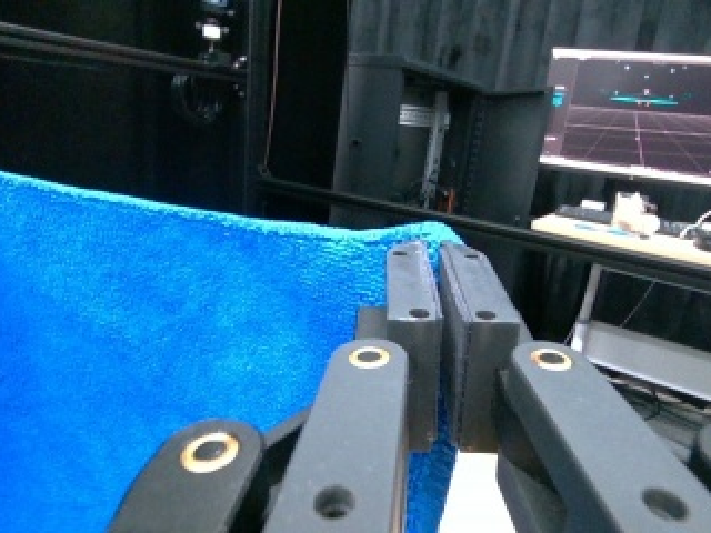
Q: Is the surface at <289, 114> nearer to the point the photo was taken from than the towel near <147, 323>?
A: nope
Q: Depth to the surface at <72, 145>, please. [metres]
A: 1.194 m from the camera.
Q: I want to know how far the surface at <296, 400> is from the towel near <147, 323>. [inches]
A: Estimated: 3.0 in.
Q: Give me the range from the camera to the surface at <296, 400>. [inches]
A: Close to 6.8 in.
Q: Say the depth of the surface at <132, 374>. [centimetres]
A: About 20.9 cm.
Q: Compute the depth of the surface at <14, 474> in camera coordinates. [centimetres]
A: It's roughly 24.0 cm from the lens.
